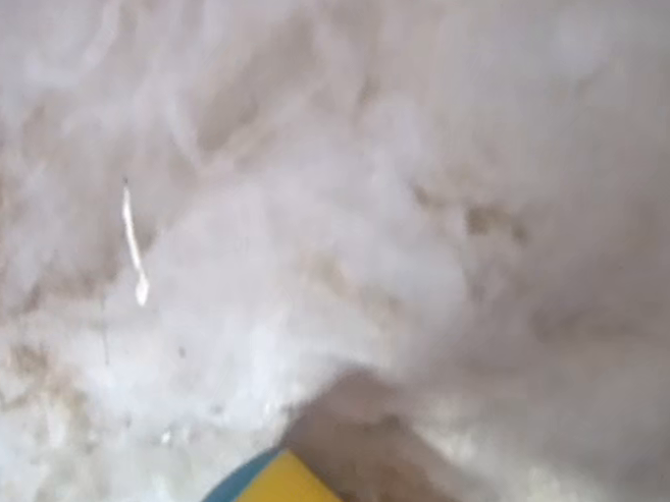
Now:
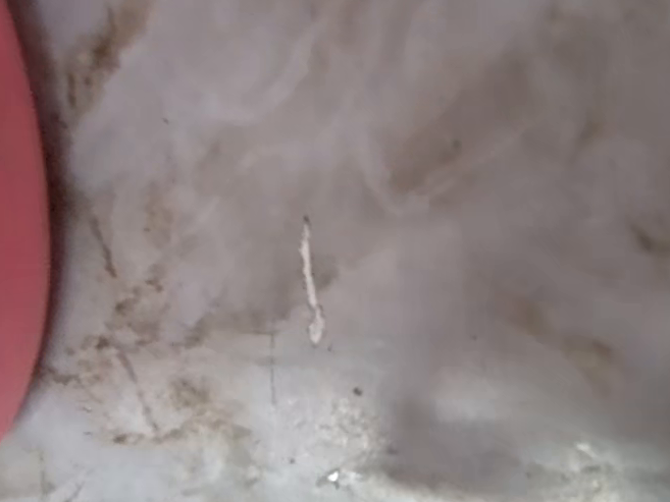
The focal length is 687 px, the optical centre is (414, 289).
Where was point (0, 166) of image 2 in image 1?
out of view
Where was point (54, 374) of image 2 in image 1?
out of view
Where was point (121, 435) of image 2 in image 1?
out of view
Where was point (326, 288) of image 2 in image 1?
[148, 250]
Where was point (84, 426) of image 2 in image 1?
out of view
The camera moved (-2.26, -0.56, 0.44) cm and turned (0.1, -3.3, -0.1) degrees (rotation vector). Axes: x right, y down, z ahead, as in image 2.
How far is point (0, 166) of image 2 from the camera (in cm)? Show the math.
Same point in image 1: out of view, so can't triangulate
Depth ~ 11.3 cm
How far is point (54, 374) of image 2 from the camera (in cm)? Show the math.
Same point in image 1: out of view, so can't triangulate
Depth ~ 14.4 cm
